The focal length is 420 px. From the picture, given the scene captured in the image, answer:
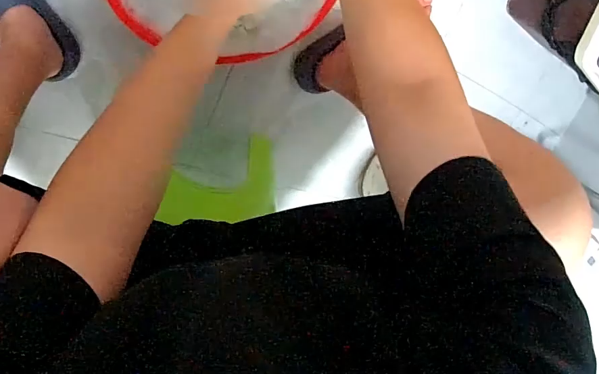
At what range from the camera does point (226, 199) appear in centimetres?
72.7

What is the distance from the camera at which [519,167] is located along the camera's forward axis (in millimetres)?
414

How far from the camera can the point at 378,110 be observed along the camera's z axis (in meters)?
0.388

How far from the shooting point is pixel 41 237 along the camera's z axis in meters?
0.264

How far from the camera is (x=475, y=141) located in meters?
0.346
